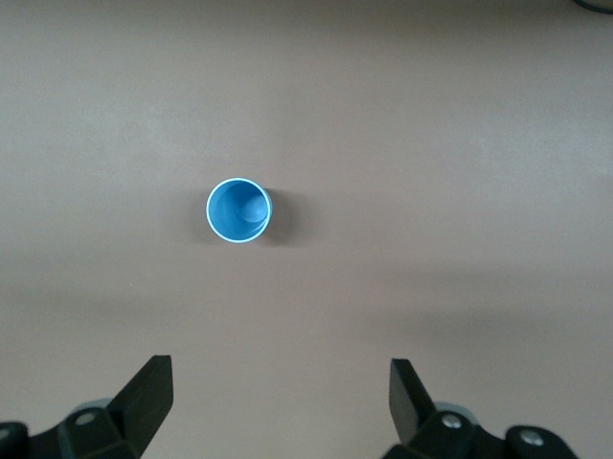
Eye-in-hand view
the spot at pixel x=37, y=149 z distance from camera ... 550 millimetres
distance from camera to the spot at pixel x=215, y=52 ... 529 millimetres
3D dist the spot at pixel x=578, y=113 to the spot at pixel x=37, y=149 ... 797 millimetres
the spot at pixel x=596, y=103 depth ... 527 millimetres
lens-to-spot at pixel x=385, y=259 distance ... 558 millimetres
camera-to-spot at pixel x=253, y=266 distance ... 564 millimetres
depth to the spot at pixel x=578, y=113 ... 528 millimetres
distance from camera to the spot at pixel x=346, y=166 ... 544 millimetres
